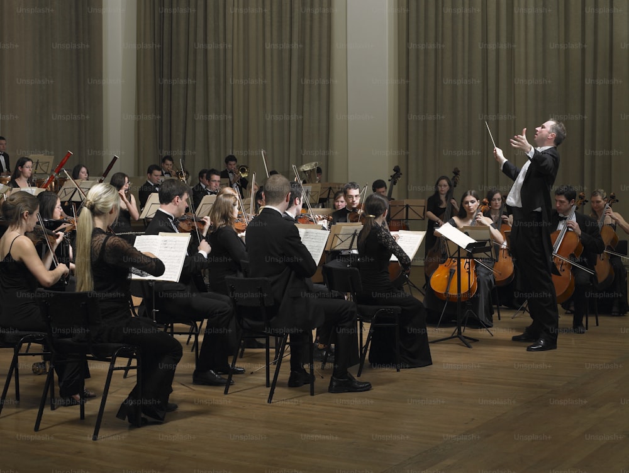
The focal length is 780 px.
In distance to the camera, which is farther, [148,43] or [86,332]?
[148,43]

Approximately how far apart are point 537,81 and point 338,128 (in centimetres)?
315

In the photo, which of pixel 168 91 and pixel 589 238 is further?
pixel 168 91

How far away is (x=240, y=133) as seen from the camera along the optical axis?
43.3 ft

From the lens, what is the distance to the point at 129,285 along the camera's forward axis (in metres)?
3.82

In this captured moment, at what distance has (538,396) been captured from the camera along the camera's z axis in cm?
441

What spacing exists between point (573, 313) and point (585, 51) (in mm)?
5185

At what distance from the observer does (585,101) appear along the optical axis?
11.0 m

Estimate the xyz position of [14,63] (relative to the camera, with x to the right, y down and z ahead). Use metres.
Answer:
(-4.47, -2.57, 11.67)

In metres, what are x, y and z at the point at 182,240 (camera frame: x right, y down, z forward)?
(-0.71, 0.02, 4.21)

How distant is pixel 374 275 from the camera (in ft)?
16.7

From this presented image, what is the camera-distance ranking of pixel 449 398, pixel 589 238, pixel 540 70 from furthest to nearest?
pixel 540 70, pixel 589 238, pixel 449 398

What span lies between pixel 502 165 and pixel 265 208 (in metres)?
2.24

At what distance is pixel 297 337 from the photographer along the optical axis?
4688mm

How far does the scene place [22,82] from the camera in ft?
38.8

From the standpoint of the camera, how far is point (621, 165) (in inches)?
427

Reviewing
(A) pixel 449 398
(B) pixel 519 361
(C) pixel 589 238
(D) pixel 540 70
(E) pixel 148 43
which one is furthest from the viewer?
(E) pixel 148 43

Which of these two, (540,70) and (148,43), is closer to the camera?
(540,70)

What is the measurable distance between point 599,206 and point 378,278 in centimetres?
346

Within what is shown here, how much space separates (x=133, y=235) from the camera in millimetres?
5840

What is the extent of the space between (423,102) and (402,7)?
4.88 ft

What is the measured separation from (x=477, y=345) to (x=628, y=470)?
292 centimetres

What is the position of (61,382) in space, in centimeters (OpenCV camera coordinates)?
(-136, 78, 420)
